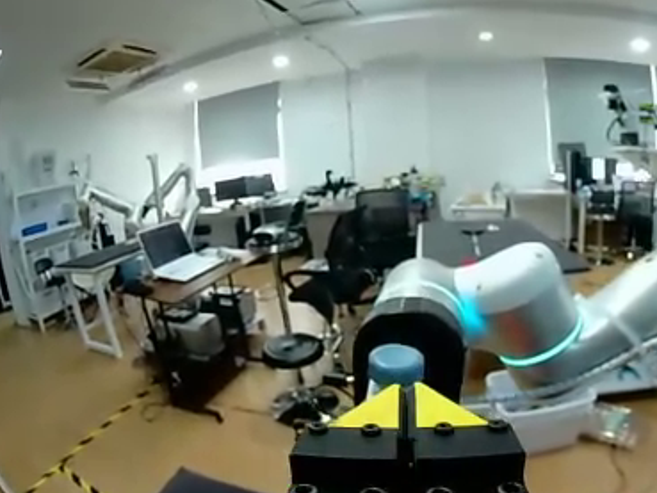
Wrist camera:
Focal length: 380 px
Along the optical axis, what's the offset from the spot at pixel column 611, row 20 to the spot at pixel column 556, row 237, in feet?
By about 6.4 ft.

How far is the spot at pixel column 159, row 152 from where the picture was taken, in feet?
Its depth is about 17.7 ft.

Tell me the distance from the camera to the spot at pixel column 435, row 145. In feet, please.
15.1 ft, roughly.

